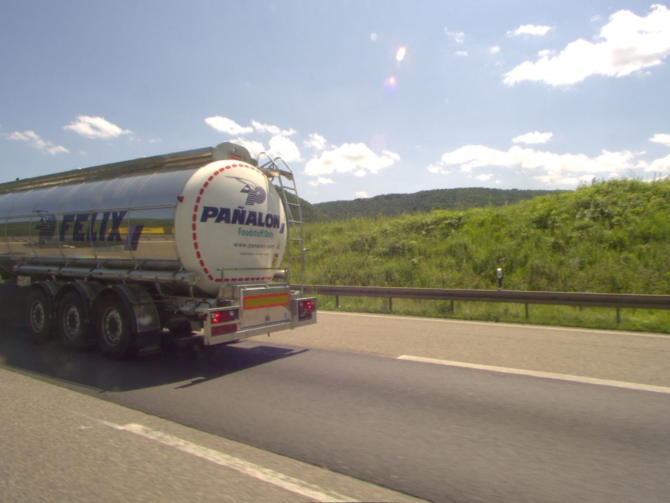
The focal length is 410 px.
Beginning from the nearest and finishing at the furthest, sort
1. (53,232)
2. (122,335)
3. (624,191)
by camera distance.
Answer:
(122,335) → (53,232) → (624,191)

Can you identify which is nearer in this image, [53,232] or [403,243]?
[53,232]

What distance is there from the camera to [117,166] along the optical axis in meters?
8.05

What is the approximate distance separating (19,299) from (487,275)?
43.8 ft

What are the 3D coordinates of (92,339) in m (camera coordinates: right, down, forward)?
(-4.04, 1.42, 7.00)

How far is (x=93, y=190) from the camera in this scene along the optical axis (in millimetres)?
7699

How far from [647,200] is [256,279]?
1568 cm

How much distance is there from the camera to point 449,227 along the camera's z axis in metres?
18.0

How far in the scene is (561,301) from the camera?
1002 centimetres

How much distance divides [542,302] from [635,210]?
745 centimetres

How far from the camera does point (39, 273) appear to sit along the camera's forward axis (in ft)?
30.6

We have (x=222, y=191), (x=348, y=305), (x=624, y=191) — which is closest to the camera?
(x=222, y=191)

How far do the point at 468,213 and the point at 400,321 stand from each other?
31.0 feet

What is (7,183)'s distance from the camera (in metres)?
11.1

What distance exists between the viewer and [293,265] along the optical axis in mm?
6902

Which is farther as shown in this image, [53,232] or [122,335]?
[53,232]

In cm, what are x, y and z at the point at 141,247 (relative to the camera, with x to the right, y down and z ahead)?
(-301, -5, 655)

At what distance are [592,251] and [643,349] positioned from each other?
740cm

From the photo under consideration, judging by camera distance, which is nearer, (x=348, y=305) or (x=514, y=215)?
(x=348, y=305)

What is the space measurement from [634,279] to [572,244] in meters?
2.50

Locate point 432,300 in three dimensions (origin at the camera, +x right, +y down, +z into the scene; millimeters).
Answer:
(2878, 1377, 11923)

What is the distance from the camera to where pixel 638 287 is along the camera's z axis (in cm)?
1139

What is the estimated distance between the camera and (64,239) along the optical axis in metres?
7.92
